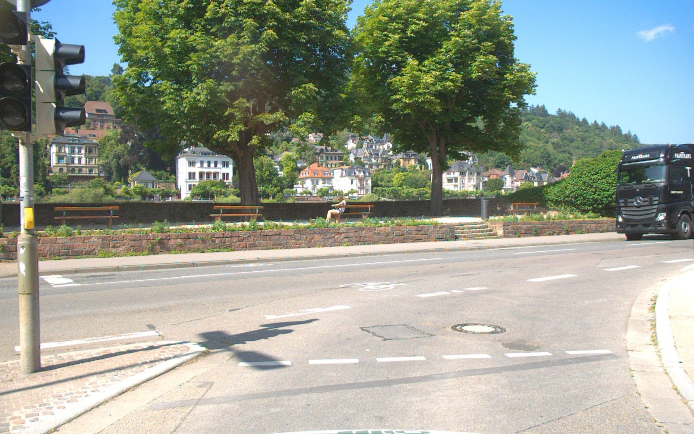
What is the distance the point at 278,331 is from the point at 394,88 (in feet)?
77.4

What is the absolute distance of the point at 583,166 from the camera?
32.8 metres

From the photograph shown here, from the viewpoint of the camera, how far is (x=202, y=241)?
1954cm

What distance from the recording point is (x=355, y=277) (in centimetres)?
1253

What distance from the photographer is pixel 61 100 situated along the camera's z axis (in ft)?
17.4

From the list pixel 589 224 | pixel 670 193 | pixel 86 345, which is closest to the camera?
pixel 86 345

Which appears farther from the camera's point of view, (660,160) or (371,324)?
(660,160)

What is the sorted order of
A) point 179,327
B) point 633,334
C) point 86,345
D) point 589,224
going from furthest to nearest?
point 589,224, point 179,327, point 633,334, point 86,345

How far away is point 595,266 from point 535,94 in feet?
62.8

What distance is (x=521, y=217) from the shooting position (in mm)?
28437

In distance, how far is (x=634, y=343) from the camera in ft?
22.0

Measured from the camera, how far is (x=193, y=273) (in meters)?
13.8

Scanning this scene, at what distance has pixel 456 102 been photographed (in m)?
34.3

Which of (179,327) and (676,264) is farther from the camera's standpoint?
(676,264)

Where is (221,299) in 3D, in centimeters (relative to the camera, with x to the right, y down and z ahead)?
(-218, 136, 972)

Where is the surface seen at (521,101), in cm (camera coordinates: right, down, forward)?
(920, -581, 3187)

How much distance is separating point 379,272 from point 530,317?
17.6 ft

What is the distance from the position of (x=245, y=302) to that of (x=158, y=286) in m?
2.78

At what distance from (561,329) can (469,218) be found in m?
22.7

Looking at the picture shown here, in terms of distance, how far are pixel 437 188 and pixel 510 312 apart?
26.2 meters

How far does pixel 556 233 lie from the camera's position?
2922 cm

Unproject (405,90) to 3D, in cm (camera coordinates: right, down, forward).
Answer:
(266, -595, 2957)

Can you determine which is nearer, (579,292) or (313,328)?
(313,328)
